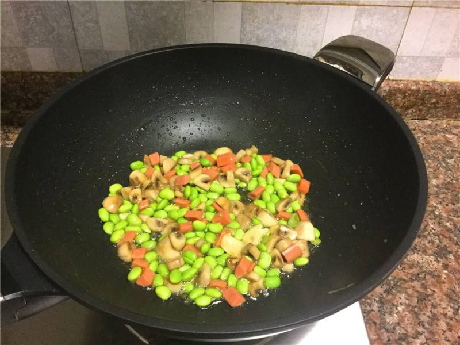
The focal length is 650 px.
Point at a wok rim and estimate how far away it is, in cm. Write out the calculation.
Position in the image: (222, 328)
Endpoints: (7, 210), (418, 230)
Span in pixels = sqrt((418 - 7)**2 + (230 - 210)**2) = 411 px
Real span ~ 28.1 cm
Distance from the camera = focal length * real span / span in pixels = 650 * 28.1 / 411 = 44.4 cm
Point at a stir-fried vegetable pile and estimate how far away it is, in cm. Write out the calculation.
Position in the image: (211, 223)
Endpoints: (104, 225), (311, 223)
Span in pixels = sqrt((311 - 104)**2 + (225 - 223)**2) = 207 px
Real span ~ 19.1 cm
Distance from the camera = focal length * real span / span in pixels = 650 * 19.1 / 207 = 60.0 cm
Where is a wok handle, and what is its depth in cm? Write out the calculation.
Position in the image: (359, 58)
Endpoints: (321, 48), (391, 68)
Span in pixels = sqrt((391 - 321)**2 + (68 - 48)**2) = 73 px
Real span ~ 6.6 cm
Distance from the camera = focal length * real span / span in pixels = 650 * 6.6 / 73 = 58.8 cm
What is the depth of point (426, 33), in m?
0.651
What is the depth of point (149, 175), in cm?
63.8
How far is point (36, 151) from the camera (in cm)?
53.7
